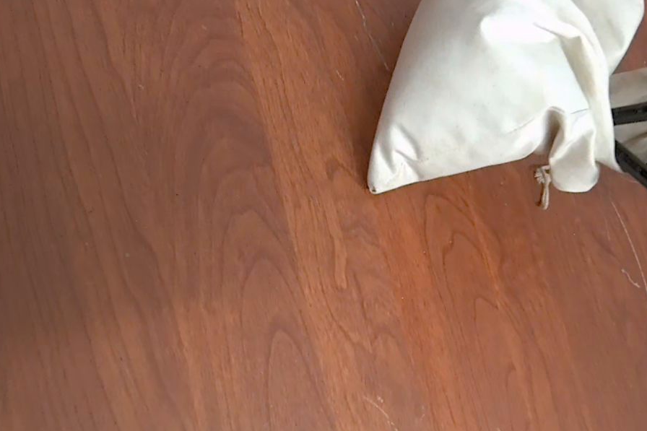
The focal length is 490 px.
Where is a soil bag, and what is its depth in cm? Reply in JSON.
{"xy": [490, 91], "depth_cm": 27.5}
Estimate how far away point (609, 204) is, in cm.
45.5
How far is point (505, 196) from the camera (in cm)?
37.9
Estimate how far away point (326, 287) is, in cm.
27.7
